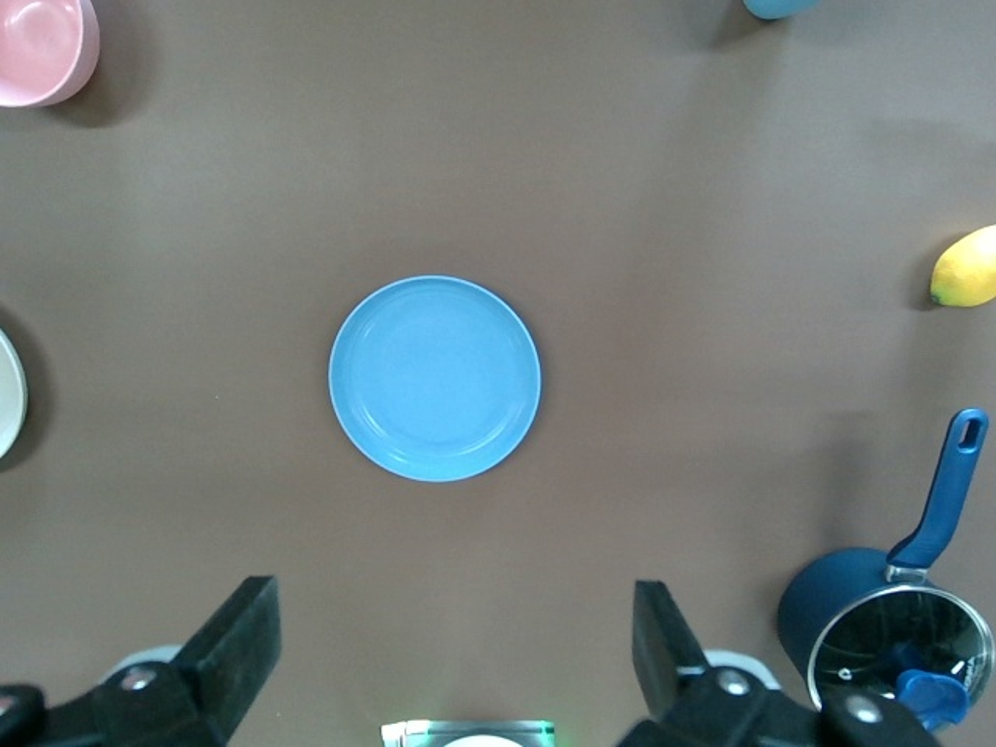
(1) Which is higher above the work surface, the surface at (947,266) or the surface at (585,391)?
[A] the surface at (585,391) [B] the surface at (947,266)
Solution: B
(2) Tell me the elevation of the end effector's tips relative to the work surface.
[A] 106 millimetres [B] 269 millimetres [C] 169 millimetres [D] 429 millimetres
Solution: D
